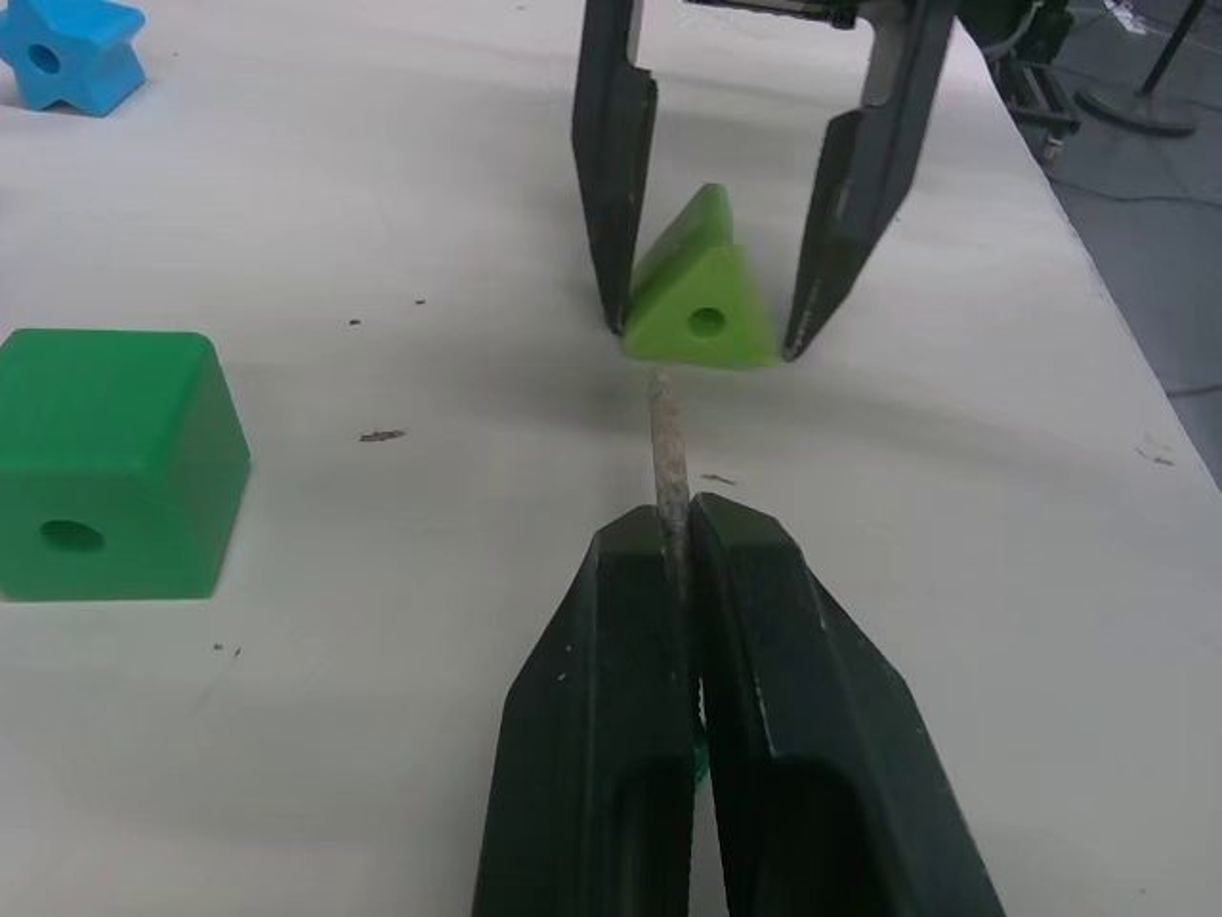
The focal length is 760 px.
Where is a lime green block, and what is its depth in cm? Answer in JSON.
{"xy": [699, 302], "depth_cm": 15.2}
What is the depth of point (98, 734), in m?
0.10
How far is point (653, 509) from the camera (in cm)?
9.7
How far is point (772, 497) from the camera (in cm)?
13.6
